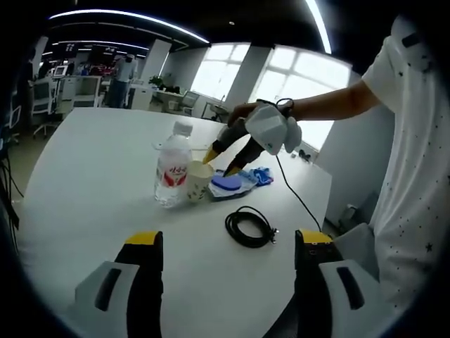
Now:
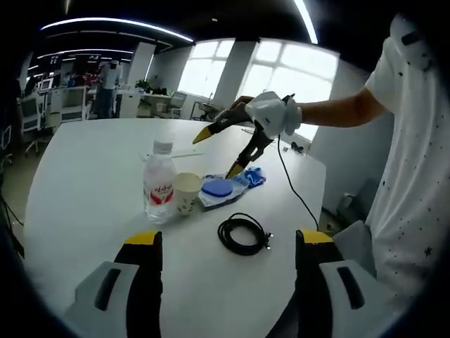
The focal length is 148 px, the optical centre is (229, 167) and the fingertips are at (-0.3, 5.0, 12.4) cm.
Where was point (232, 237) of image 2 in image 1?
[239, 228]
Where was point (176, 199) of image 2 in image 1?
[187, 185]
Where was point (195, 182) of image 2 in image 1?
[208, 170]
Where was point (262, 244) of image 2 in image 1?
[268, 238]
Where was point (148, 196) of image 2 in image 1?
[160, 176]
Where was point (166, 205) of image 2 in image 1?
[177, 189]
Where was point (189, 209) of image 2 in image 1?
[199, 196]
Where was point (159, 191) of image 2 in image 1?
[174, 172]
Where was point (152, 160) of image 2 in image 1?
[170, 142]
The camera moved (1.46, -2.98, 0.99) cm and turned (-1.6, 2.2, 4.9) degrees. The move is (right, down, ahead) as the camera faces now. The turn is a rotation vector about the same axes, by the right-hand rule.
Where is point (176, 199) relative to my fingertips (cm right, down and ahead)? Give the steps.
Match in image 1: (187, 185)
Lens distortion: too large to triangulate
Estimated depth ≈ 29.2 cm
Right of the camera ≈ -11.1 cm
Down from the camera ≈ 6.7 cm
From the fingertips = (right, down, depth) - fingertips = (-11.1, 6.7, 29.2) - (-0.3, 5.0, 12.4) = (-10.8, 1.7, 16.8) cm
Between the fingers? no
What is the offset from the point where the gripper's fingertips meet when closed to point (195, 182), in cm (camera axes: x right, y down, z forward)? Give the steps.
Match in image 1: (208, 170)
Lens distortion: small
With the camera's turn undone = (208, 170) rotated by (1.6, -2.2, -4.9) degrees = (202, 168)
Shift in y = 168 - 182 = -14 px
Pixels from centre = 168 - 167 = 1 px
Depth = (focal length · move down - pixels from centre · move ahead) / shift = (148 · (-2.98) - 1 · 0.99) / (-14) = (-441.04 - 0.99) / (-14) = -442.03 / (-14) = 31.6 cm
Right of the camera = (x - centre x) · depth / focal length = (195 - 229) · 31.6 / 148 = -7.3 cm
Down from the camera = (y - centre y) · depth / focal length = (182 - 167) · 31.6 / 148 = 3.2 cm
From the fingertips = (right, down, depth) - fingertips = (-7.3, 3.2, 31.6) - (-0.3, 5.0, 12.4) = (-7.0, -1.8, 19.2) cm
Between the fingers? no
